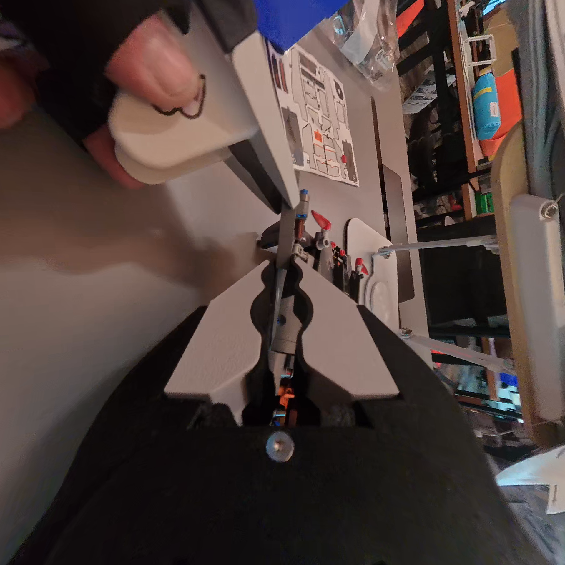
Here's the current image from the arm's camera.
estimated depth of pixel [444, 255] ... 0.984 m.
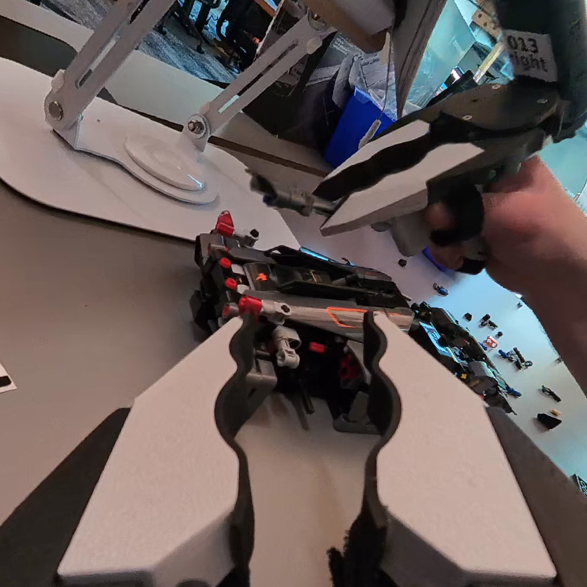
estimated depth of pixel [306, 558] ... 0.167 m.
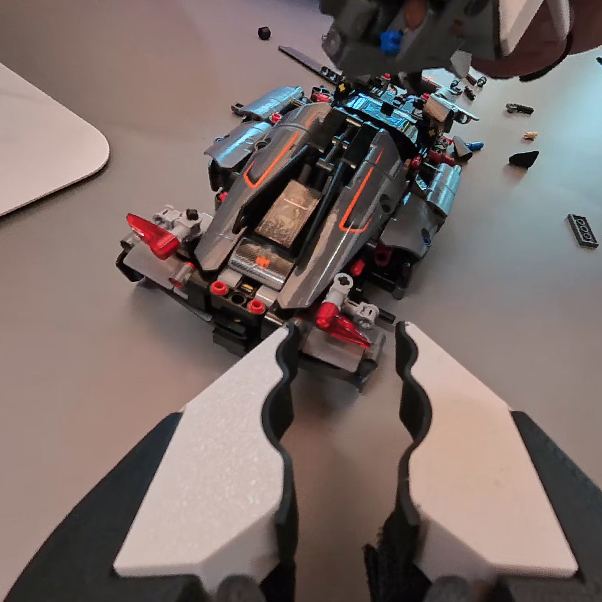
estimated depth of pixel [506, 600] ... 0.049 m.
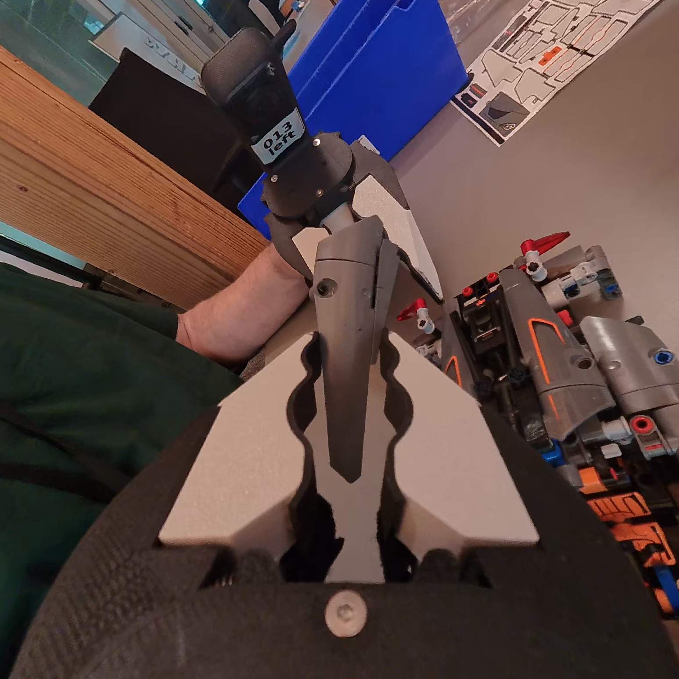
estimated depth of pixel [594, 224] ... 0.221 m.
